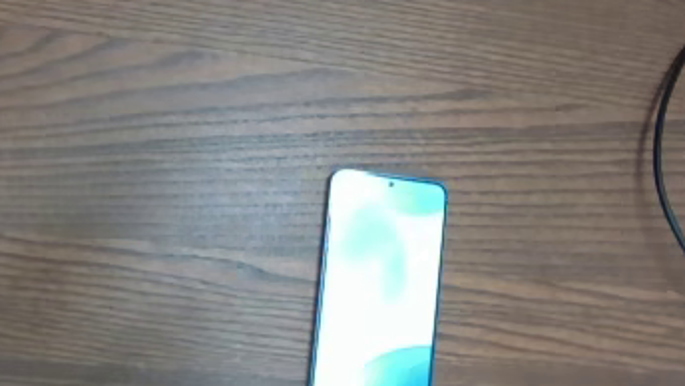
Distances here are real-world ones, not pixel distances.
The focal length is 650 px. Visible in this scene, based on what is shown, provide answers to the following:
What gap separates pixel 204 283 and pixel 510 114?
0.756 feet

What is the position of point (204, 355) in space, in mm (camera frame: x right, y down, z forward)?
(-83, 97, 375)

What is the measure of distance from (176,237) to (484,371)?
0.704ft

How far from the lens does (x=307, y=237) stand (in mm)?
401

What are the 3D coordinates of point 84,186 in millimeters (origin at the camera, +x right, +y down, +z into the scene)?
(-152, -4, 364)

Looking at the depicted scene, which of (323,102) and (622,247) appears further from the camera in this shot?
(622,247)

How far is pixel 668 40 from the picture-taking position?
49.4 centimetres

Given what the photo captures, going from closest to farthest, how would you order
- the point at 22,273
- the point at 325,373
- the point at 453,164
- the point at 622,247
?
the point at 22,273 → the point at 325,373 → the point at 453,164 → the point at 622,247

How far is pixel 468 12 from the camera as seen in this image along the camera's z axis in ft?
1.48

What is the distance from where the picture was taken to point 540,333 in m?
0.44

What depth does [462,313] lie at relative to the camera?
428 mm

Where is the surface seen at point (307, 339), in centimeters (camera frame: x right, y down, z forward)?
(-2.2, 9.0, 39.5)

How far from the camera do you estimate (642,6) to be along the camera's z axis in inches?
19.30

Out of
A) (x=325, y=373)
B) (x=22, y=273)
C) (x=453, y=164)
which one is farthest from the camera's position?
(x=453, y=164)

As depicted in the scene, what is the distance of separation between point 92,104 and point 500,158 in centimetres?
26.3

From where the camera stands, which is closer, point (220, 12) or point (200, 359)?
point (200, 359)

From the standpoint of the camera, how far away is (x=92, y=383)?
0.35m

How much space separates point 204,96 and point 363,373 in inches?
7.66

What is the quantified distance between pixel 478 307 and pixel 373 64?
0.17 m

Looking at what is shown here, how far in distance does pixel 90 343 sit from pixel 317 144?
0.18 m

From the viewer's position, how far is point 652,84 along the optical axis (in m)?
0.49

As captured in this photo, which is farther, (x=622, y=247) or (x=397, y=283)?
(x=622, y=247)

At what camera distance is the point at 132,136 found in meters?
0.38
